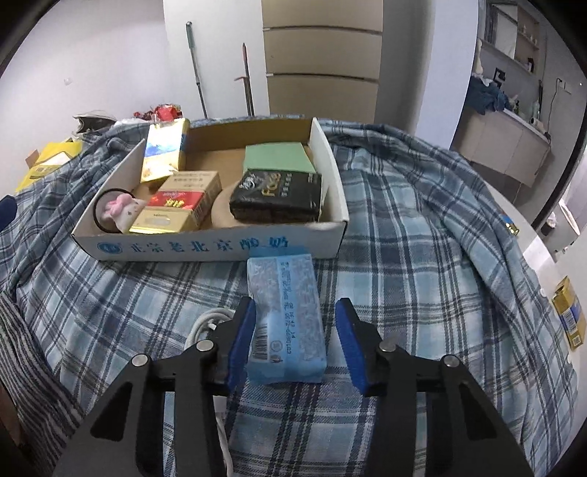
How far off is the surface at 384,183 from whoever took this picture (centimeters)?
roughly 22.4 cm
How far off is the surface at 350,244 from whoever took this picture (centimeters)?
roughly 17.5 cm
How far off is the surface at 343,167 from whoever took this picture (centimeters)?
roughly 24.3 cm
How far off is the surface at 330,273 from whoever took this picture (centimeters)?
roughly 15.9 cm
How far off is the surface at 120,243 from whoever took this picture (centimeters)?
roughly 14.0 cm
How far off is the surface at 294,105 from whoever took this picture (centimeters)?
roughly 94.7 cm
